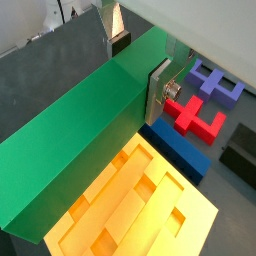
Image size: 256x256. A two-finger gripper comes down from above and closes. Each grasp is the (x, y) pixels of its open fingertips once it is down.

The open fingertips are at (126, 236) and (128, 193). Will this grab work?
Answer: No

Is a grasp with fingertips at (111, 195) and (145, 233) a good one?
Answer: Yes

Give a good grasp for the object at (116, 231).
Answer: [[116, 200], [139, 228]]

